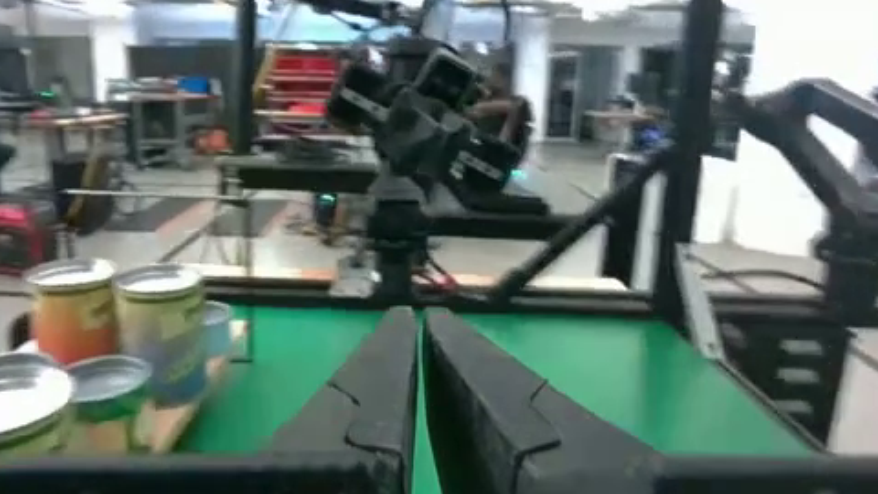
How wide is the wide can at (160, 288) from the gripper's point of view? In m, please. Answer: For the wide can at (160, 288), the width is 0.059 metres.
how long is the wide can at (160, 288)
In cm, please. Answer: From one end to the other, the wide can at (160, 288) is roughly 11.0 centimetres.
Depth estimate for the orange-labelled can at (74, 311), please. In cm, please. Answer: The orange-labelled can at (74, 311) sits 44.9 centimetres from the camera.
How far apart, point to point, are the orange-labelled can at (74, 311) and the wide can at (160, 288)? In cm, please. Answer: The wide can at (160, 288) lies at a distance from the orange-labelled can at (74, 311) of about 6.9 centimetres.
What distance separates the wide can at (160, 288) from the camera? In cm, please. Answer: Seen from the camera, the wide can at (160, 288) lies at a depth of 44.6 centimetres.
